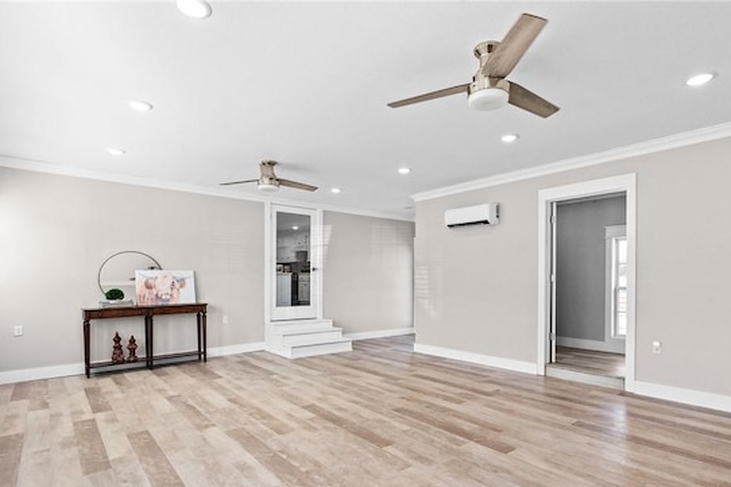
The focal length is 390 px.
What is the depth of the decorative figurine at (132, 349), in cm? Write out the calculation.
Edges: (131, 335), (133, 362)
True size ~ 35.9 cm
Size in pixels = sqrt((133 - 131)**2 + (362 - 335)**2) = 27 px
Distance from the camera = focal length * true size / size in pixels = 390 * 35.9 / 27 = 518.6 cm
